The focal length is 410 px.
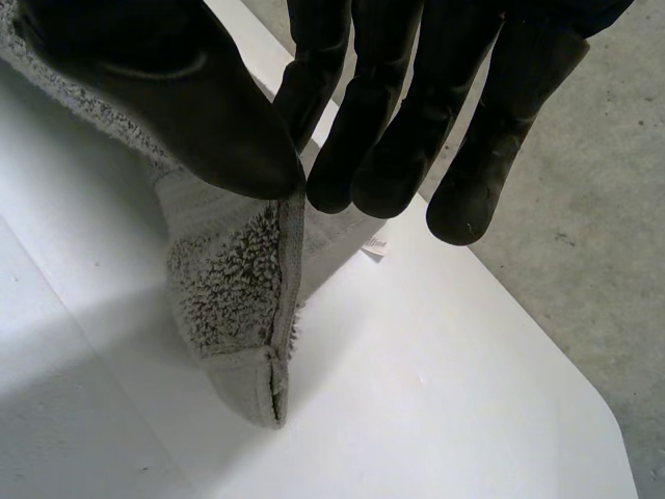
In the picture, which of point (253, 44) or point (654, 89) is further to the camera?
point (253, 44)

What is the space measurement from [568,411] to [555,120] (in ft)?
1.210

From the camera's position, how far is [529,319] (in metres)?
0.582

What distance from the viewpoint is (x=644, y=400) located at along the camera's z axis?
1.850 feet

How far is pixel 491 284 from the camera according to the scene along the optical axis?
587 millimetres

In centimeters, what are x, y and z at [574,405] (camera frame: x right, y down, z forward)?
(30.4, 19.8, 50.3)

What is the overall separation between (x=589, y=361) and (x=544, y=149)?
31.1 cm

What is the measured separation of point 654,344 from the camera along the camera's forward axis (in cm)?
54.3

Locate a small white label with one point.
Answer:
(374, 246)

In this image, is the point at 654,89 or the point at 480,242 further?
the point at 480,242

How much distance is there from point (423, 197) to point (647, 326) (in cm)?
34.9

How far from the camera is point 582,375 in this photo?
0.589m

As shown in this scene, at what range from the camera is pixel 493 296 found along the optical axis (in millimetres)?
558

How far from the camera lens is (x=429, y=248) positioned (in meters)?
0.524

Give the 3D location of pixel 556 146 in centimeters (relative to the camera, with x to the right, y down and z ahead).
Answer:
(30.5, -13.4, 54.5)

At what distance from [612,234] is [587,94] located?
185mm

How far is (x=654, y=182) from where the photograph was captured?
504 millimetres
